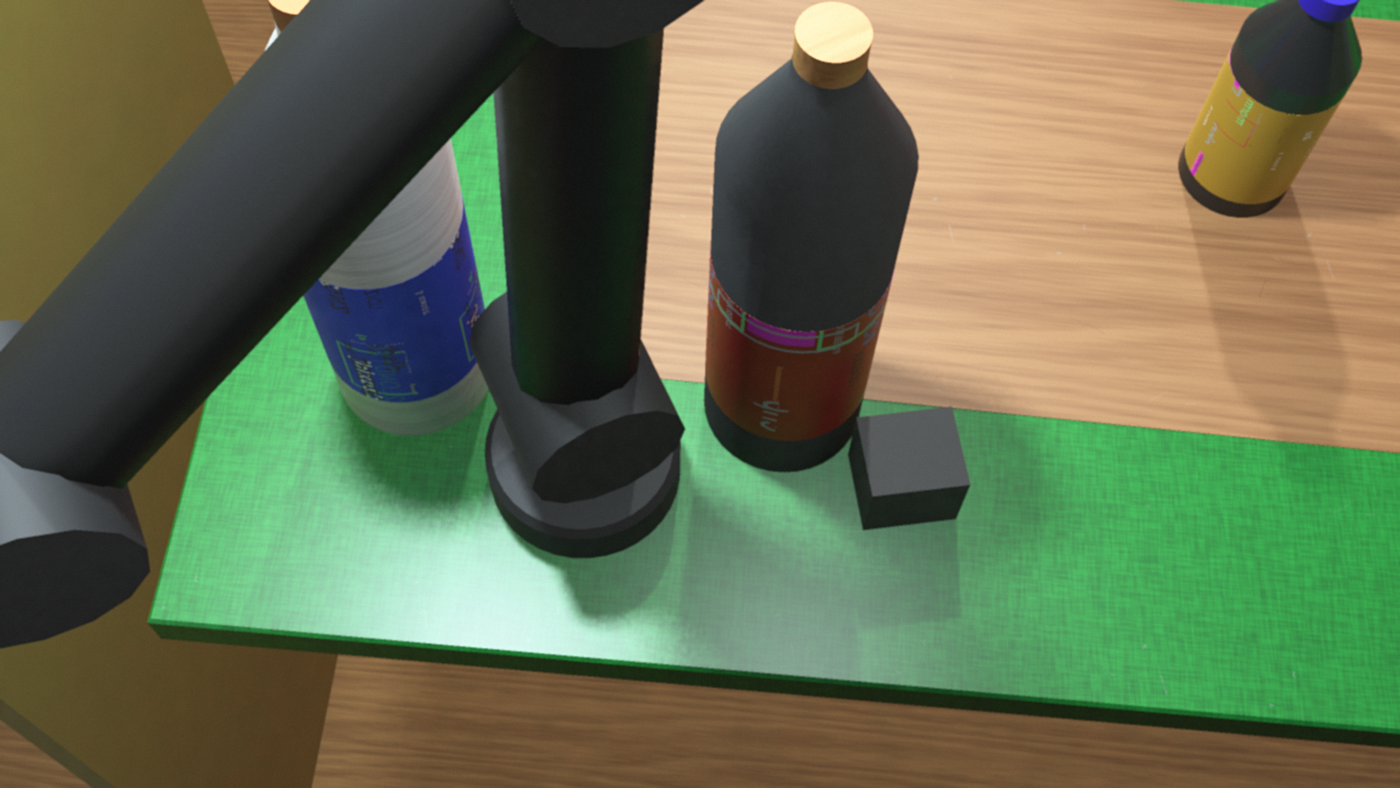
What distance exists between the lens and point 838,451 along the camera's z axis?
0.865m

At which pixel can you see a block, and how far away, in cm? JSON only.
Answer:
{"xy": [908, 468], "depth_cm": 81.3}

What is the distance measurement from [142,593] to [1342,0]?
89.2 centimetres

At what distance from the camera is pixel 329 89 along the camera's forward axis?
0.473 meters

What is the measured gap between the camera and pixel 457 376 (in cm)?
83.2

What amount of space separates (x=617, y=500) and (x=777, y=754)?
0.988 metres

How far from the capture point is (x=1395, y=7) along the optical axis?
102.4cm

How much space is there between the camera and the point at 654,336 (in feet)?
2.949

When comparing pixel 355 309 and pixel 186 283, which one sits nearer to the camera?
pixel 186 283

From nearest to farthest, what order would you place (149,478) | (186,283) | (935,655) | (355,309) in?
1. (186,283)
2. (355,309)
3. (935,655)
4. (149,478)

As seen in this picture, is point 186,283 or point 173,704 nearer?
point 186,283

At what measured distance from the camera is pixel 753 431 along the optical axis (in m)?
0.825

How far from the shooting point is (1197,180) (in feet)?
3.077

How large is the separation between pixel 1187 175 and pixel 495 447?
0.449 m

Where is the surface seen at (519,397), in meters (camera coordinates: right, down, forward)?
(-0.085, 0.002, 0.738)

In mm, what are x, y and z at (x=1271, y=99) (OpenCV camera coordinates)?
(310, -160, 852)

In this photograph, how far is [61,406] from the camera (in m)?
0.507

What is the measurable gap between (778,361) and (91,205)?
51.4 cm
